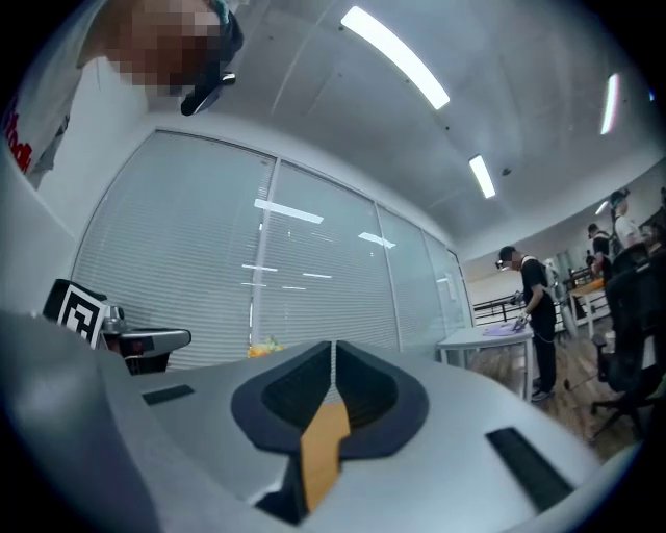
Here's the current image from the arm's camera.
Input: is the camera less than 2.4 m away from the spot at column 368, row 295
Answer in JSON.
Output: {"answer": true}
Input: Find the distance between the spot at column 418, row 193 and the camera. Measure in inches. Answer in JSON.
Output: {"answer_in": 110.2}
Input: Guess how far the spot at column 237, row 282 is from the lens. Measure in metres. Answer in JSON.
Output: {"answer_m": 0.704}
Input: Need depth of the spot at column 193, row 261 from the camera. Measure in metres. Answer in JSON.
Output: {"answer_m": 0.610}
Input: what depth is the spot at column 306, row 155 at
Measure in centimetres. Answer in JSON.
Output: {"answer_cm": 129.6}
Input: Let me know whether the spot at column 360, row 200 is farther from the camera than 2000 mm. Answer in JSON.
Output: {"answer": false}
